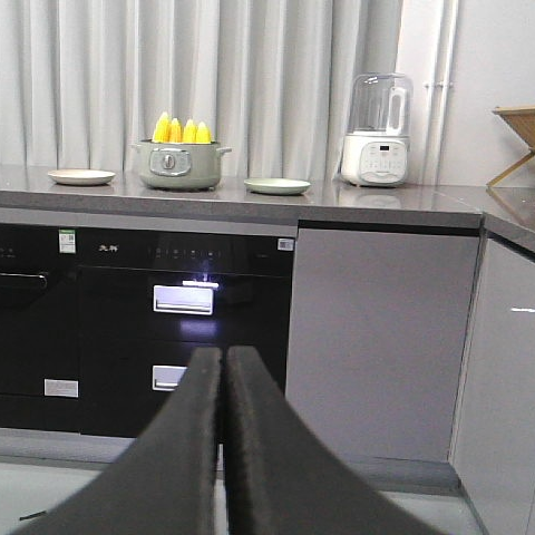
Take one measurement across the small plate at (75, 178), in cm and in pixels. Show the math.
Real size ≈ 19.5 cm
Endpoints: (50, 178), (114, 178)
Apparent size = 114 − 50 = 64 px
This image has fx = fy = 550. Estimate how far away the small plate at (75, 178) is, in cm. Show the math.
Depth = focal length × real size / apparent size = 550 × 19.5 / 64 = 167.6 cm
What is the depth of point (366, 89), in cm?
186.8
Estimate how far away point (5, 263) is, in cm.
154.4
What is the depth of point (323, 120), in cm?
198.2
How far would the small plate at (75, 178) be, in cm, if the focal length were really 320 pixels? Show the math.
Depth = focal length × real size / apparent size = 320 × 19.5 / 64 = 97.5 cm
